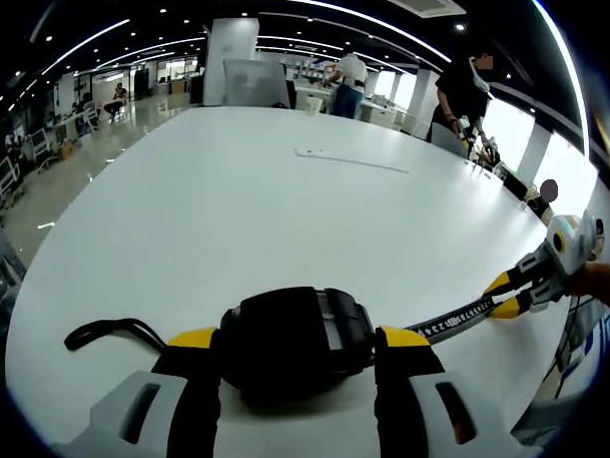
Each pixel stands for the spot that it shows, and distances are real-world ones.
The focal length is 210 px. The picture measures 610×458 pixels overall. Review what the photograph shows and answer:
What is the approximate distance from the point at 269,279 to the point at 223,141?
1.286ft

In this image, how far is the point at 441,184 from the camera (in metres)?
0.509

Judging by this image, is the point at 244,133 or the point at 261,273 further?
the point at 244,133

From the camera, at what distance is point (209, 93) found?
3.722m

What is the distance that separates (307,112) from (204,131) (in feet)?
1.663

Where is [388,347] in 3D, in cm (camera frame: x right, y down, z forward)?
(3.8, 5.4, 8.2)

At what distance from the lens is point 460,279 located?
234 mm

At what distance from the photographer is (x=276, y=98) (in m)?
1.091

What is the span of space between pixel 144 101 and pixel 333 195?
550.6 centimetres

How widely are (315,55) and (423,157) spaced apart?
6.425m

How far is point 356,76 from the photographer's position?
7.229ft

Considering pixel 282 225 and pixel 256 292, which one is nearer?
pixel 256 292

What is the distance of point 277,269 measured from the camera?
205 millimetres

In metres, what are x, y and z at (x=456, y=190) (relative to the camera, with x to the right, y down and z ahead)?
(0.453, -0.116, 0.511)

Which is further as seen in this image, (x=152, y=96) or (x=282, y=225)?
(x=152, y=96)

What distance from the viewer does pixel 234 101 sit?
863 millimetres

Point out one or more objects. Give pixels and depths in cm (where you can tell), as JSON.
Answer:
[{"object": "blade", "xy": [449, 321], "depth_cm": 17.0}, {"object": "tape measure case", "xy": [294, 323], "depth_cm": 7.9}, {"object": "black strap", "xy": [102, 328]}]

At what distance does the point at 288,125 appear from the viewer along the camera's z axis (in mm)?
631
